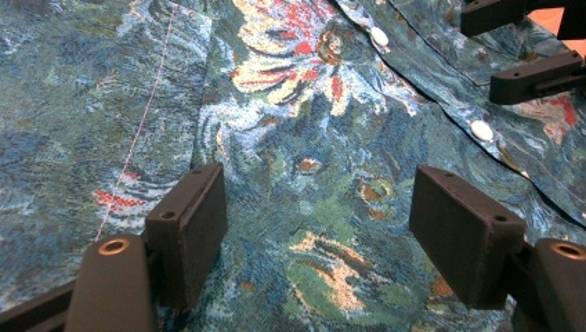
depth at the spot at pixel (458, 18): 220 mm
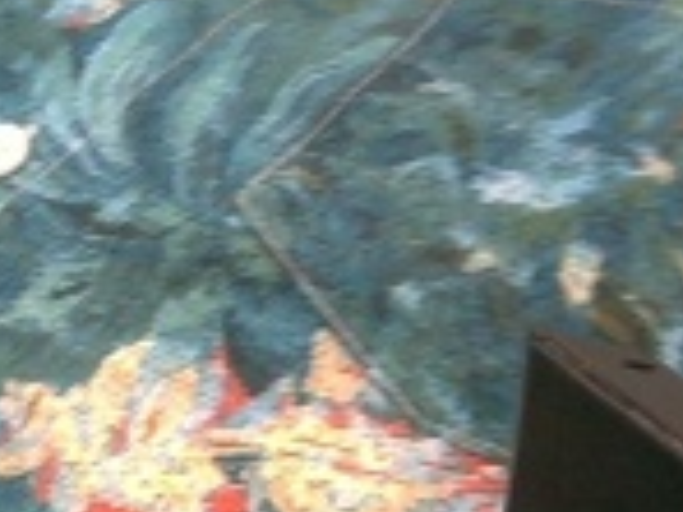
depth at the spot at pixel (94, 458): 137 mm
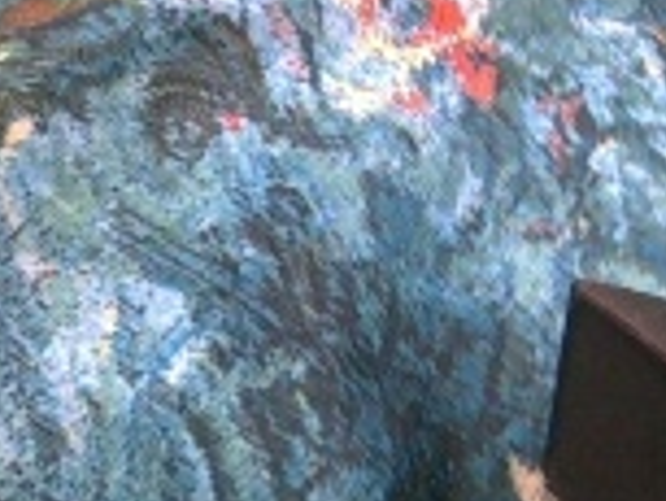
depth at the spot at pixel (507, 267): 124 mm
